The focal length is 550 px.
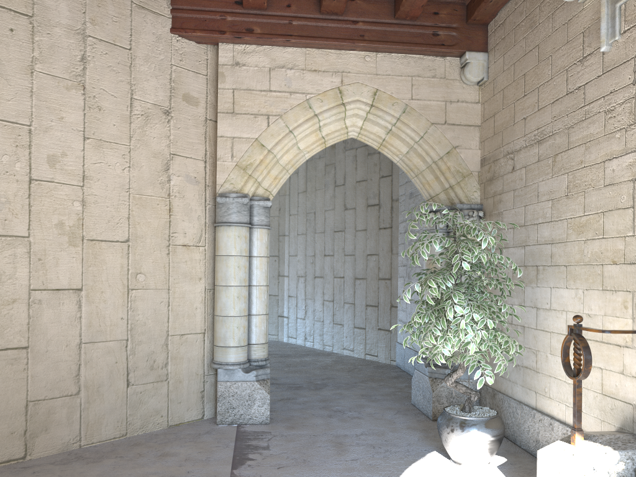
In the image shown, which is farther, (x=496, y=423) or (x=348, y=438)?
(x=348, y=438)

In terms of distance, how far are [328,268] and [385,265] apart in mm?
1246

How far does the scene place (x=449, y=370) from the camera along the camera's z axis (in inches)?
172

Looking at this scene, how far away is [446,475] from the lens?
3192 millimetres

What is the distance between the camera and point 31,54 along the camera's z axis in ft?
11.0

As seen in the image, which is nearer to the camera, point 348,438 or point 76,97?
point 76,97

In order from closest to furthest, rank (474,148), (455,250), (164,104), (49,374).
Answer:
(455,250), (49,374), (164,104), (474,148)

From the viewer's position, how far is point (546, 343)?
11.3 ft

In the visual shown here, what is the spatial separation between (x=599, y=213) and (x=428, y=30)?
2189 millimetres

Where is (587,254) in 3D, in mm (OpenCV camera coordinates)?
(1488, -54, 3033)

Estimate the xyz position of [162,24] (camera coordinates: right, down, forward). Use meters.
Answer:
(-1.14, -1.76, 4.05)

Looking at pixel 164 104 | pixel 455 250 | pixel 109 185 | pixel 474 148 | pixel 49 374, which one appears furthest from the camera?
pixel 474 148

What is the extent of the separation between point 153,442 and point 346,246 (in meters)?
4.65

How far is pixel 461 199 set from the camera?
448cm

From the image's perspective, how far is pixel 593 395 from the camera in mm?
2966

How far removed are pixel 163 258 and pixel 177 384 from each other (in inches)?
37.5

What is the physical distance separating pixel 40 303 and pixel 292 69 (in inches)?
98.8

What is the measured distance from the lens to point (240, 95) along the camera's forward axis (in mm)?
4279

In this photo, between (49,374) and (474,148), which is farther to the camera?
(474,148)

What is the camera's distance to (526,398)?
145 inches

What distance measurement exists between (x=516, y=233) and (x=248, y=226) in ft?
6.50

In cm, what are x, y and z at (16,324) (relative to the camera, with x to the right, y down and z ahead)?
(-181, 36, 330)

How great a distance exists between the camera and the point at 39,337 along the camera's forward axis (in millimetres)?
3398
